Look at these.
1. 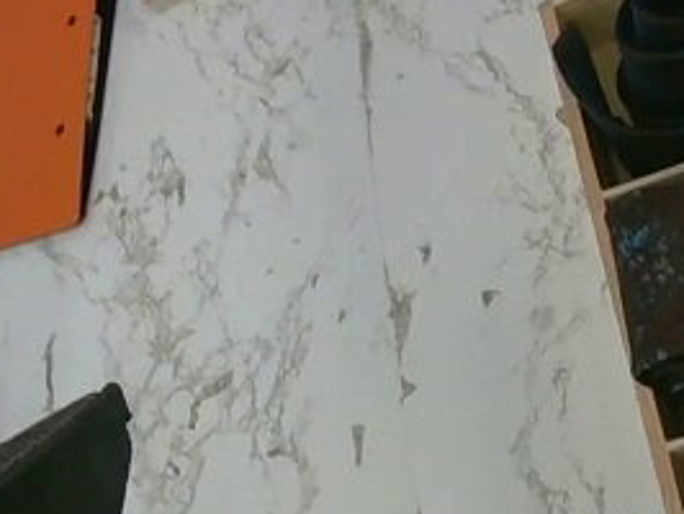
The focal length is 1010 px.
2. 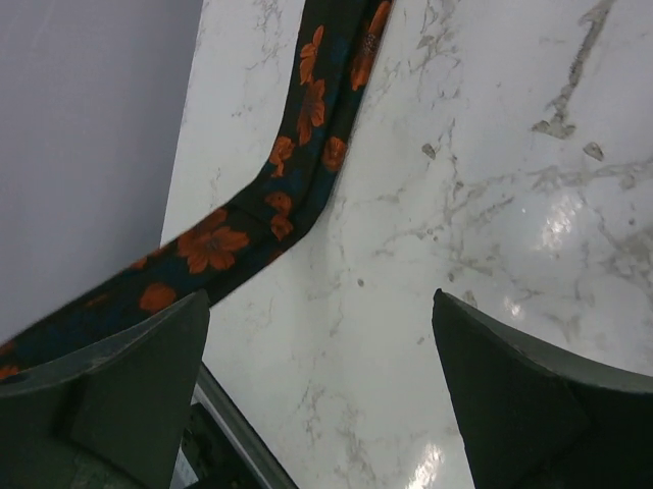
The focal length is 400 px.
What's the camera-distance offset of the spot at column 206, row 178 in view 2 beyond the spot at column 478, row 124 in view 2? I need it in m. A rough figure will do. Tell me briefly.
Looks like 0.19 m.
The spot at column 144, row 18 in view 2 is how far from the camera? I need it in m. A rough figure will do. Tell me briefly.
Looks like 0.41 m.
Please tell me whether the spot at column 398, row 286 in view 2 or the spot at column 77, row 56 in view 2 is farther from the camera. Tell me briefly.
The spot at column 77, row 56 in view 2 is deeper.
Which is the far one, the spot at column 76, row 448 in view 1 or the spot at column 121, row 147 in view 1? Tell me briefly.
The spot at column 121, row 147 in view 1 is the more distant one.
